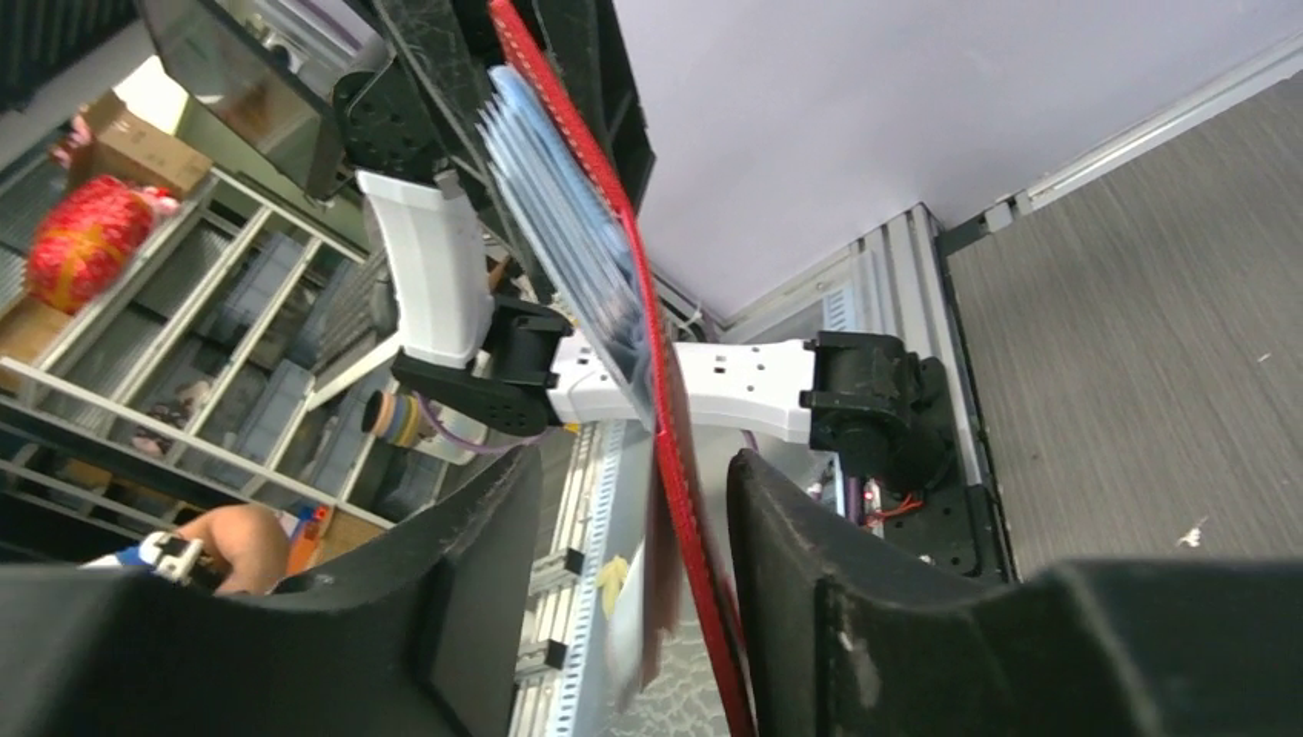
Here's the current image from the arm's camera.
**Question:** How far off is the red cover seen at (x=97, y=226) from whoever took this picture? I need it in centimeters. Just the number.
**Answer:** 313.1

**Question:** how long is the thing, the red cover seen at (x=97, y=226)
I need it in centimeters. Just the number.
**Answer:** 68.2

